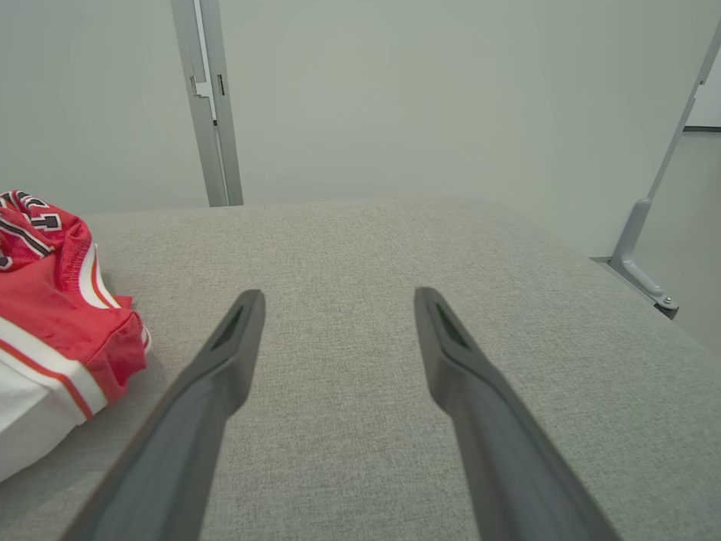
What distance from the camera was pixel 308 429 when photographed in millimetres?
220

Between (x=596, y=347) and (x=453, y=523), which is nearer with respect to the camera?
(x=453, y=523)

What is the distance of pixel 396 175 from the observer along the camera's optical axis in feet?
2.640

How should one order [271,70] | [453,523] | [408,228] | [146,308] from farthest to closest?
1. [271,70]
2. [408,228]
3. [146,308]
4. [453,523]

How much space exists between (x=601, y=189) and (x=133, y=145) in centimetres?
104.6

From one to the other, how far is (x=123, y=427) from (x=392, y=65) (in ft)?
2.290

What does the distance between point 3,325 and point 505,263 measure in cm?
39.3

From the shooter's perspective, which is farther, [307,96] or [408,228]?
[307,96]

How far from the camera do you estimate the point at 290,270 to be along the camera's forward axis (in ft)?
1.123

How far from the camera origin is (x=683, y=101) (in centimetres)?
86.4

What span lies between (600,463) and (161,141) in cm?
75.7

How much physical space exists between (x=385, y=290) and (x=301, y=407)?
13.4 cm

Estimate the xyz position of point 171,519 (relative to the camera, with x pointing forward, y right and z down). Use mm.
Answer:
(56, -30, 39)

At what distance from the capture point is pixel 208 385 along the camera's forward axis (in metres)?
0.075

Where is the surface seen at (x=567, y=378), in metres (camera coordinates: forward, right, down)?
(0.272, 0.142, 0.075)

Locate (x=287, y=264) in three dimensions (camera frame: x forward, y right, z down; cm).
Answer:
(35.1, -7.0, -0.6)

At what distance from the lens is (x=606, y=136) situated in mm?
869

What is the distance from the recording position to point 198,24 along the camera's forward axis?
58.2cm

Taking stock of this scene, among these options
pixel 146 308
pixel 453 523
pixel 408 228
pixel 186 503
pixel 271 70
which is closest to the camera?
pixel 186 503

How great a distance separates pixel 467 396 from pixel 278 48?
2.308 ft

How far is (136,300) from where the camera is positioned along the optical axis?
0.291 m

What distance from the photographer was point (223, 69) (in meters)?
0.626

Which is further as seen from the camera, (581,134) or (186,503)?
(581,134)
